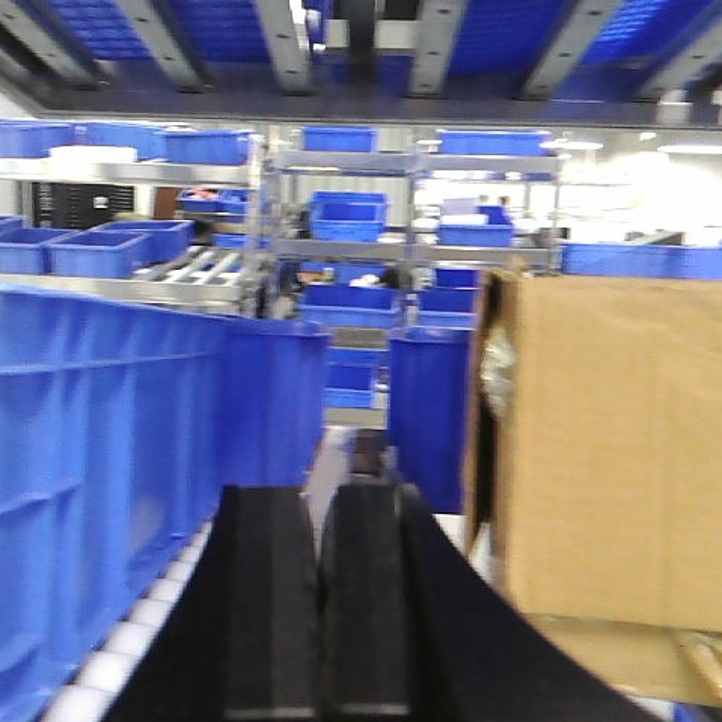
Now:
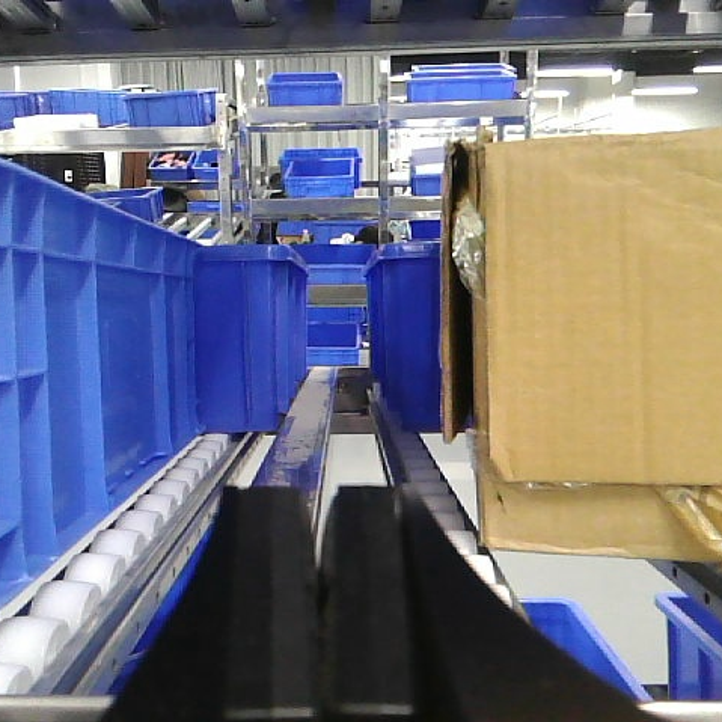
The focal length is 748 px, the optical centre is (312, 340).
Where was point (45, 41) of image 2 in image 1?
[95, 97]
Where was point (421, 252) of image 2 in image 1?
[446, 338]
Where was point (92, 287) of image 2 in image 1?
[129, 387]
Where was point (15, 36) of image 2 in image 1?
[66, 92]
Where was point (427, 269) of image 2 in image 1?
[451, 354]
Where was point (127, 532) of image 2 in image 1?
[140, 627]
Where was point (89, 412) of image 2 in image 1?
[117, 509]
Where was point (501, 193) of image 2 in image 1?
[532, 328]
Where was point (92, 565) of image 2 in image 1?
[109, 666]
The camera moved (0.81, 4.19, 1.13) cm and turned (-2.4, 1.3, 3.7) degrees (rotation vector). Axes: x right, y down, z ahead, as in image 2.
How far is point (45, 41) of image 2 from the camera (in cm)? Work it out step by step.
In image 1: (95, 97)
Lens distortion: small
Corrected for the turn = (95, 97) rotated by (2.4, -1.3, -3.7) degrees = (57, 75)
Parallax in y = 75 - 41 = 34 px
Pixels from centre = 75 - 340 = -265 px
Depth = (focal length · move down - pixels from centre · move ahead) / parallax = (748 · 4.19 - (-265) · 1.13) / 34 = (3134.12 - (-299.45)) / 34 = 3433.57 / 34 = 101.0 cm
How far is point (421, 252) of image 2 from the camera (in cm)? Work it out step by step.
In image 1: (446, 338)
Lens distortion: small
Corrected for the turn = (446, 338) rotated by (2.4, -1.3, -3.7) degrees = (427, 299)
Parallax in y = 299 - 252 = 47 px
Pixels from centre = 299 - 340 = -41 px
Depth = (focal length · move down - pixels from centre · move ahead) / parallax = (748 · 4.19 - (-41) · 1.13) / 47 = (3134.12 - (-46.33)) / 47 = 3180.45 / 47 = 67.7 cm
